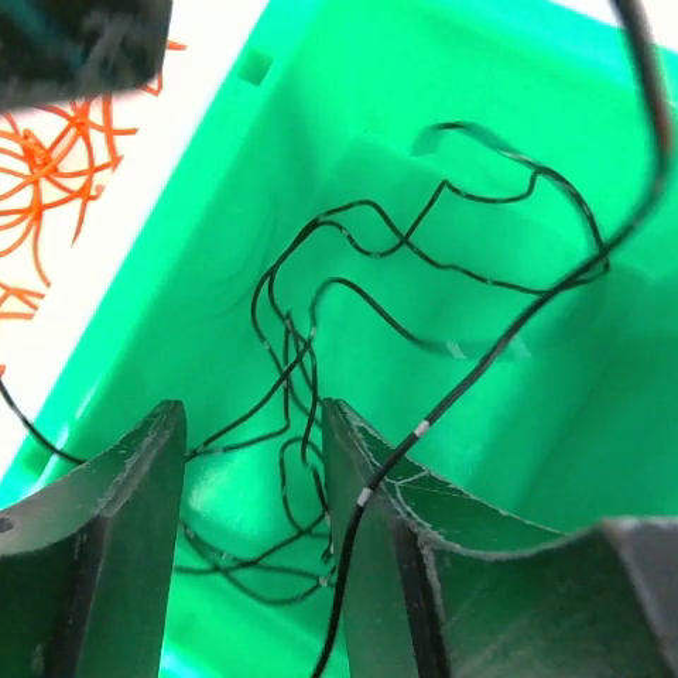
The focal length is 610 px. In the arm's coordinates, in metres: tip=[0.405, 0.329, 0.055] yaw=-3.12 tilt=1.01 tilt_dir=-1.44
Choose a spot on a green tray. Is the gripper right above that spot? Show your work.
Green tray: at (653, 410)
Going straight down, the gripper lands at: (274, 409)
Error right in the picture ≈ 0.087 m
Error up in the picture ≈ -0.001 m
Picture right, in the arm's axes = (cos(yaw), sin(yaw)) = (cos(-3.12), sin(-3.12)) = (-1.000, -0.022)
Picture up, in the arm's axes = (-sin(yaw), cos(yaw)) = (0.022, -1.000)
Move = error right × picture right + error up × picture up = 0.087 × (-1.000, -0.022) + (-0.001) × (0.022, -1.000) = (-0.087, -0.001) m
New position = tip + move = (0.405, 0.329) + (-0.087, -0.001) = (0.318, 0.328) m
Distance to move = √((-0.087)² + (-0.001)²) = 0.087 m
Lined up (within 0.02 m)? 0.087 ≥ 0.02, so no
